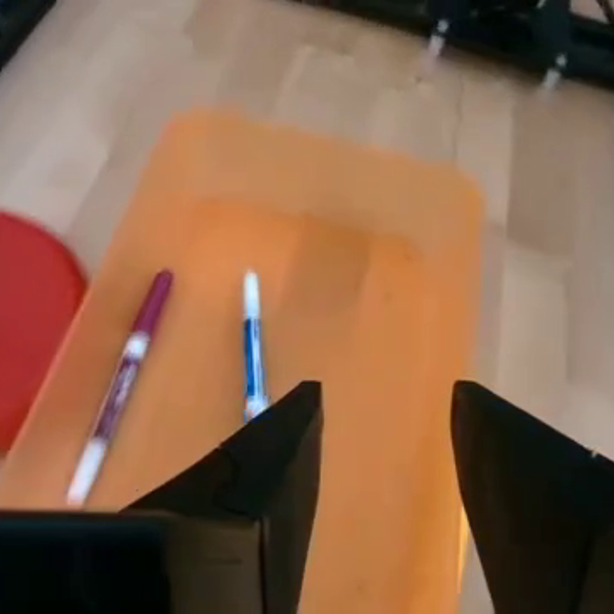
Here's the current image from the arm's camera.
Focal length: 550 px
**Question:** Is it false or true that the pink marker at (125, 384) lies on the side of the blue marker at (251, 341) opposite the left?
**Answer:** False

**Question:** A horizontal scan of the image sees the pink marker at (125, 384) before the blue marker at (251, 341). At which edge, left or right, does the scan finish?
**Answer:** Right

